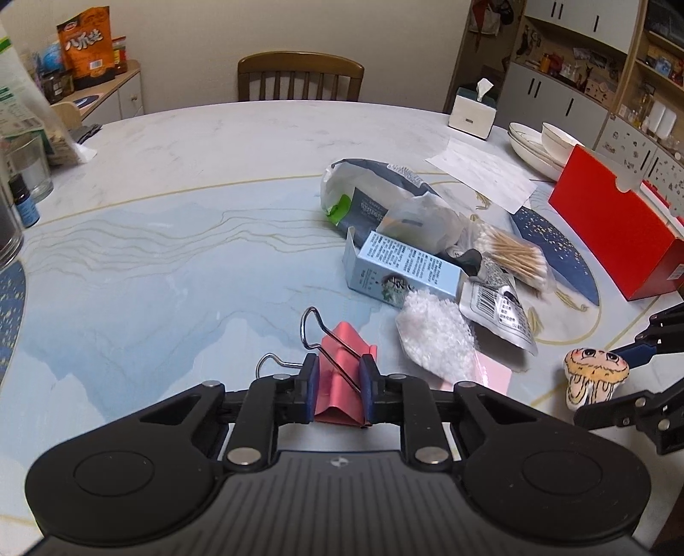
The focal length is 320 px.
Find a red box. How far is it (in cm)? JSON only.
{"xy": [604, 215], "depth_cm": 30.9}
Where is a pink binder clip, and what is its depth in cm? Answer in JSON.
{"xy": [338, 404], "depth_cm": 14.1}
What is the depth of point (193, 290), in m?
0.209
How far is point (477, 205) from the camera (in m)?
0.348
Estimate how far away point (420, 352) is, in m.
0.176
